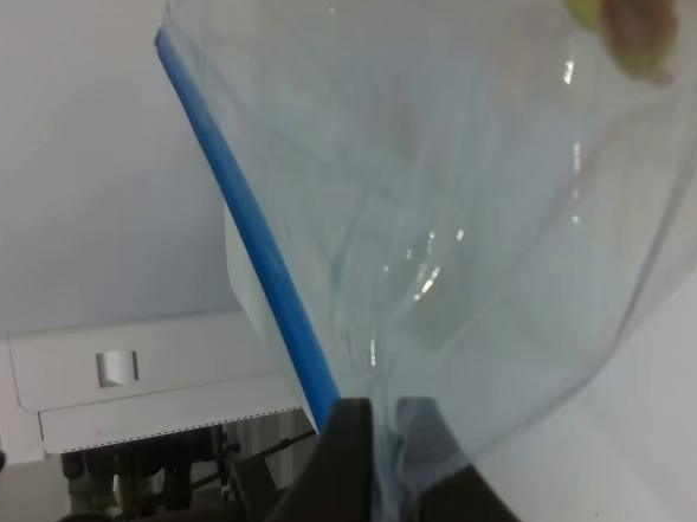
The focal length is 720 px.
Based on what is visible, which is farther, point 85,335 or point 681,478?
point 85,335

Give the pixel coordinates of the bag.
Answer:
[478,217]

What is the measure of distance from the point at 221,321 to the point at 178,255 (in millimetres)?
242

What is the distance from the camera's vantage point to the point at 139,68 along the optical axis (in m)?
0.805

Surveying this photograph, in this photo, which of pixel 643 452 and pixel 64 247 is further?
pixel 64 247

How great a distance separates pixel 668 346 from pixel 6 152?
0.804m

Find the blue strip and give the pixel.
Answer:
(255, 242)

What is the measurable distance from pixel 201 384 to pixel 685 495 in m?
1.164

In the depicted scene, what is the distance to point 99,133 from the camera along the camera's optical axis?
846 millimetres

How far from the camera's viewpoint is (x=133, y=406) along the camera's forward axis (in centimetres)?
129.6

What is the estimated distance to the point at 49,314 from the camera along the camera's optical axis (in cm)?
104.2

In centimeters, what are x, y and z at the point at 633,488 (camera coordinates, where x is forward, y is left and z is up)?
(23.3, -9.2, -7.3)

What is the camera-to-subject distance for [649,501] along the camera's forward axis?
22.7 centimetres

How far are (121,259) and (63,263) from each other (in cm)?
7.3

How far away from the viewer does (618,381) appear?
0.764ft

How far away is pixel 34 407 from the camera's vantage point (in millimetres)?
1249

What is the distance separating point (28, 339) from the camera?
1.152 m

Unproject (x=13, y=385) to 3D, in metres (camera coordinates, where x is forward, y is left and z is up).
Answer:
(1.211, 0.552, -0.205)

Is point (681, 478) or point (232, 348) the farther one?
point (232, 348)
